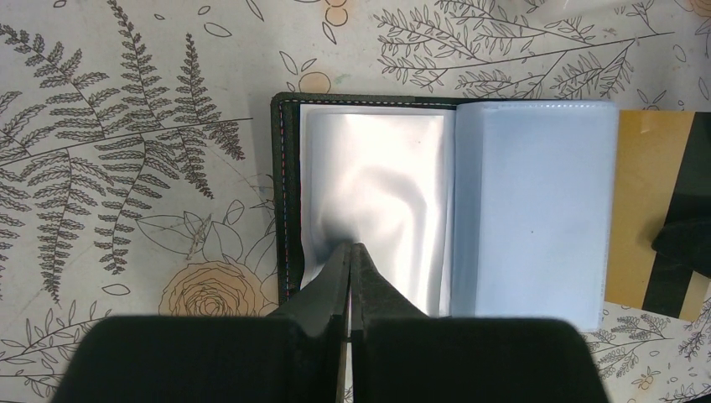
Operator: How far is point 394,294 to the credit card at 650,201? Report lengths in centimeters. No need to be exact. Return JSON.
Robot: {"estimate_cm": 13}
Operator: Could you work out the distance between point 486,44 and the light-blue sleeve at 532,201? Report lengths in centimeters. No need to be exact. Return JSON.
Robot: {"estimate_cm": 7}
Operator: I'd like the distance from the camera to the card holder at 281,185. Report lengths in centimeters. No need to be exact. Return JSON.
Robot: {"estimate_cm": 14}
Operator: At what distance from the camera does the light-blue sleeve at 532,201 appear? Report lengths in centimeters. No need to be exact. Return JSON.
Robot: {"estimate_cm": 15}
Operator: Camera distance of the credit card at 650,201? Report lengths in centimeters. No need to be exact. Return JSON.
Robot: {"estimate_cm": 15}
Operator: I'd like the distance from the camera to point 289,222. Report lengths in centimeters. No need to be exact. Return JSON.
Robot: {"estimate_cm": 14}
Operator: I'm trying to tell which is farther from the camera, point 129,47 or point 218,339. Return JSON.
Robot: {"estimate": "point 129,47"}
